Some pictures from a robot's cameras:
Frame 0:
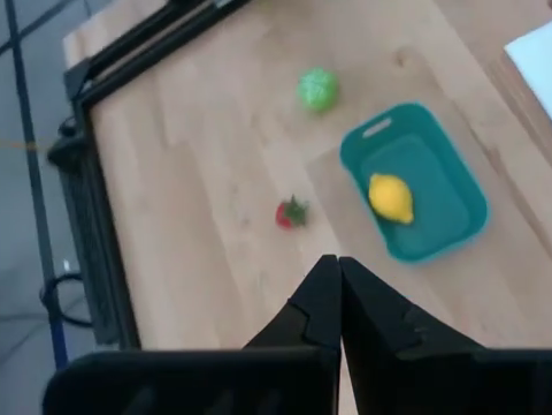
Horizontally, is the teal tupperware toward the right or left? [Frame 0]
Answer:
right
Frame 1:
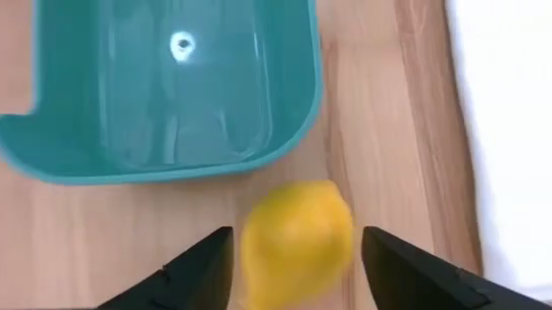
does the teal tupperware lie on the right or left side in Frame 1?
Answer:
left
